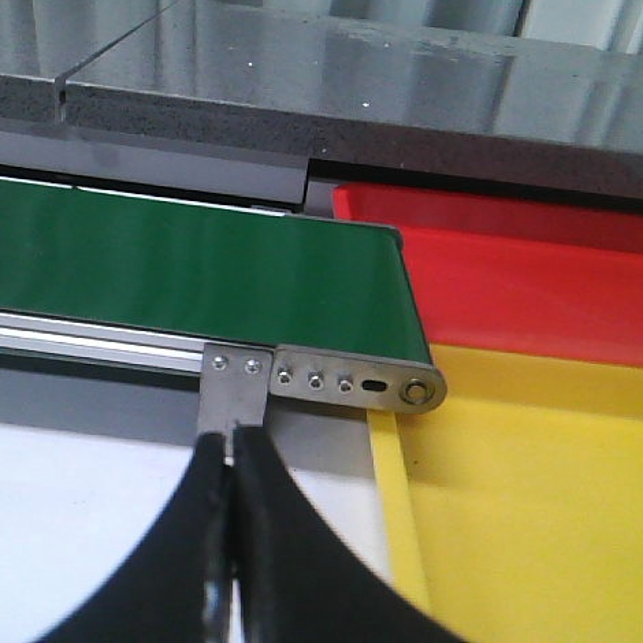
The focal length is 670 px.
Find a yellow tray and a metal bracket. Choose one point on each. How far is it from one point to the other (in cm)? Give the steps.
Yellow tray: at (526, 489), depth ~ 34.4 cm
Metal bracket: at (234, 379), depth ~ 32.4 cm
Gap across the image ~ 15.9 cm
Depth gap = 34.4 - 32.4 = 2.0 cm
Total distance = sqrt(gap across the image**2 + depth gap**2) = sqrt(15.9**2 + 2.0**2) = 16.0 cm
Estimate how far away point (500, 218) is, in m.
0.605
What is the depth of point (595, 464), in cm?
36.4
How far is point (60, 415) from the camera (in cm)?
36.4
